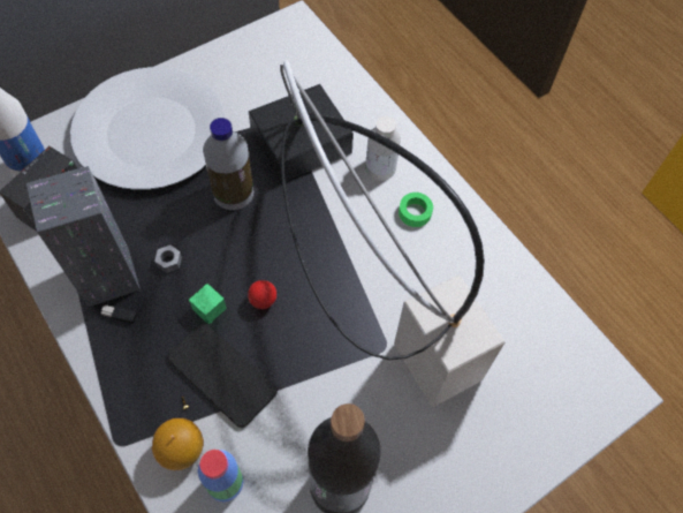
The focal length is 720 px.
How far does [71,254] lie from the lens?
901 millimetres

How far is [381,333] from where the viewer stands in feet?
3.33

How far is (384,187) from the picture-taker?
1.13 meters

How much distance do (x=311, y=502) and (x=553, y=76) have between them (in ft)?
5.39

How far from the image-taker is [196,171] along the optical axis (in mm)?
1112

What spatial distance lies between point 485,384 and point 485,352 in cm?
14.6

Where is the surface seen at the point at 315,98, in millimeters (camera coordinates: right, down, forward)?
(-42, -249, 1140)

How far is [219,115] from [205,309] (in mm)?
347

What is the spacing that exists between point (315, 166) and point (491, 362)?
0.42 meters

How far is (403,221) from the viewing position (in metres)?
1.10

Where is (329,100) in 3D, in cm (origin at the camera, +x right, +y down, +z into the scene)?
(-1.8, -24.5, 113.9)

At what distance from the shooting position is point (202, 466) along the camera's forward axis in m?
0.81

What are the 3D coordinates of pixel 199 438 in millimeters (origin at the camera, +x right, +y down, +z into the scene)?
(-174, 224, 900)

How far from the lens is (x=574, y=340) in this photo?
1.02 m

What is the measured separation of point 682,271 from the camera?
1939 millimetres

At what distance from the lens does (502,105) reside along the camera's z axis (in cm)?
219.6

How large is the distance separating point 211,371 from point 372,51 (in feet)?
5.13
